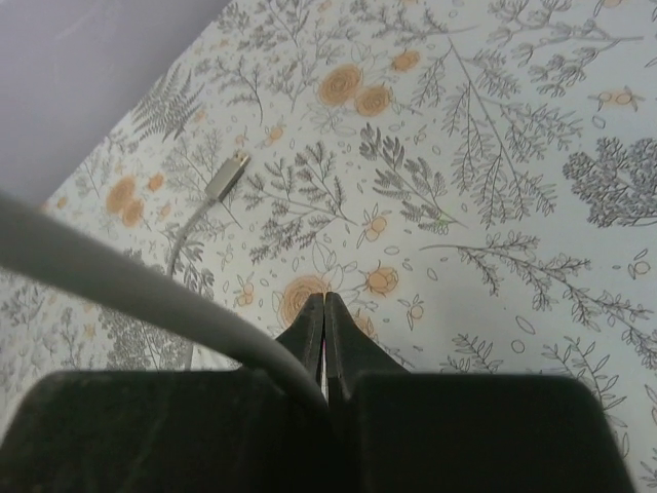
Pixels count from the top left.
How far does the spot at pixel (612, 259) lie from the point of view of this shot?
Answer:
19 cm
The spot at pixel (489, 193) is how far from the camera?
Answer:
24 cm
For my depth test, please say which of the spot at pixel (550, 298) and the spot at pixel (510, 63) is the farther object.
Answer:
The spot at pixel (510, 63)
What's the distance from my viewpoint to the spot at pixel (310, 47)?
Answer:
37 cm
